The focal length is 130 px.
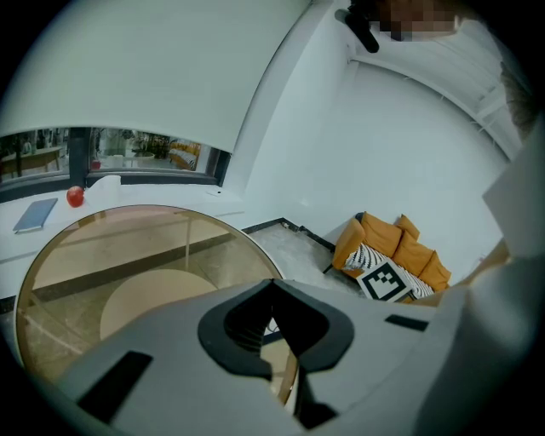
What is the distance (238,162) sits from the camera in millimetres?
864

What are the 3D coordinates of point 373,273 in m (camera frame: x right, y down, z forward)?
(0.155, 0.086, 0.160)

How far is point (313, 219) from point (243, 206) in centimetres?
109.1

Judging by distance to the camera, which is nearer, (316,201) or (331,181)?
(331,181)

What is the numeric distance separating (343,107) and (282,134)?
1234 mm

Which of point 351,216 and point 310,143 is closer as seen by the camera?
point 310,143

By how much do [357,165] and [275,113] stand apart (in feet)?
3.924

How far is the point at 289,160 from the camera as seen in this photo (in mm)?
1129

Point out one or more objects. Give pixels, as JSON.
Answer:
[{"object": "table", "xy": [86, 255]}]

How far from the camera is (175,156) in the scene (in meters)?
2.393

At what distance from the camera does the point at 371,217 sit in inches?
48.73

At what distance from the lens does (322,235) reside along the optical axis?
5.594ft

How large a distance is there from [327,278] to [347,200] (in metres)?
0.974

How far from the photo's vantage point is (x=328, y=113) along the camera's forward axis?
125.6 centimetres

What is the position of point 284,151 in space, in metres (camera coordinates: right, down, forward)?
(0.098, -0.560, 1.003)

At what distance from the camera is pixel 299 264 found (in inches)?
45.23

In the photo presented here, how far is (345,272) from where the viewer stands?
39.34 inches

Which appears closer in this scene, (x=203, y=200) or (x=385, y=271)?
(x=385, y=271)
